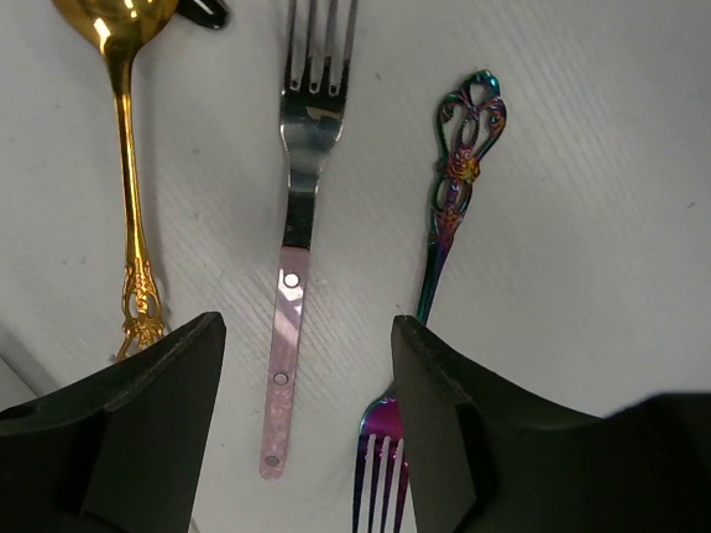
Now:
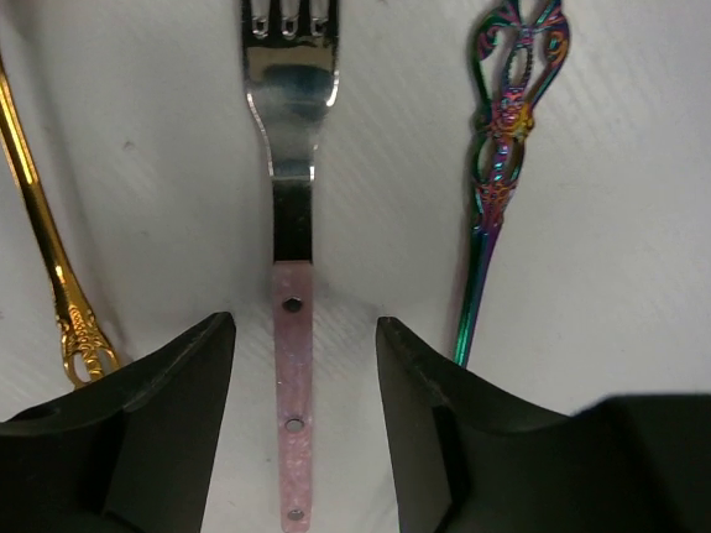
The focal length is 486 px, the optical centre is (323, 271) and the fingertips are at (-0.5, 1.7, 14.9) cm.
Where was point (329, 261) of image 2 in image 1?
[322, 253]
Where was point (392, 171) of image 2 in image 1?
[375, 193]
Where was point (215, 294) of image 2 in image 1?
[238, 266]
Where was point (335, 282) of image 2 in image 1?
[325, 269]
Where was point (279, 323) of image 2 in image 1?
[279, 295]
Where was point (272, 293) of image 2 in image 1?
[278, 271]
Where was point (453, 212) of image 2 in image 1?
[417, 228]
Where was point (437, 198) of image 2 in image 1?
[406, 217]
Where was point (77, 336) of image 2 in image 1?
[135, 280]
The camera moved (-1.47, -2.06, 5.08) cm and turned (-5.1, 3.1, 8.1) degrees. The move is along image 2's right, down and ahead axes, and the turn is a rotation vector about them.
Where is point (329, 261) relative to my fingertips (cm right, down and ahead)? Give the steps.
Match in image 1: (322, 253)
Lens distortion: small
Without the rotation = (322, 253) rotated by (5.1, -3.1, -8.1) degrees = (290, 212)
Disparity in y = 212 - 261 = -49 px
Pixels from centre = 212 - 271 = -59 px
Depth = (focal length * move down - pixels from centre * move ahead) / disparity = (486 * (-2.06) - (-59) * 5.08) / (-49) = (-1001.16 - (-299.72)) / (-49) = -701.44 / (-49) = 14.3 cm
Right of the camera = (x - centre x) * depth / focal length = (329 - 323) * 14.3 / 486 = 0.2 cm
Down from the camera = (y - centre y) * depth / focal length = (261 - 271) * 14.3 / 486 = -0.3 cm
From the fingertips = (right, down, depth) - fingertips = (0.2, -0.3, 14.3) - (-0.5, 1.7, 14.9) = (0.7, -2.0, -0.6) cm
Is that point where the fingertips would close? maybe
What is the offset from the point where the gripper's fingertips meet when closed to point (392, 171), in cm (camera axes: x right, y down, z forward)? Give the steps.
Match in image 1: (375, 193)
Lens distortion: small
Without the rotation = (375, 193) rotated by (5.1, -3.1, -8.1) degrees = (335, 144)
Disparity in x = 335 - 392 = -57 px
Pixels from centre = 335 - 323 = 12 px
Depth = (focal length * move right - pixels from centre * move ahead) / disparity = (486 * (-1.47) - 12 * 5.08) / (-57) = (-714.42 - 60.96) / (-57) = -775.38 / (-57) = 13.6 cm
Right of the camera = (x - centre x) * depth / focal length = (392 - 323) * 13.6 / 486 = 1.9 cm
Down from the camera = (y - centre y) * depth / focal length = (171 - 271) * 13.6 / 486 = -2.8 cm
From the fingertips = (right, down, depth) - fingertips = (1.9, -2.8, 13.6) - (-0.5, 1.7, 14.9) = (2.4, -4.5, -1.3) cm
Is that point where the fingertips would close? no
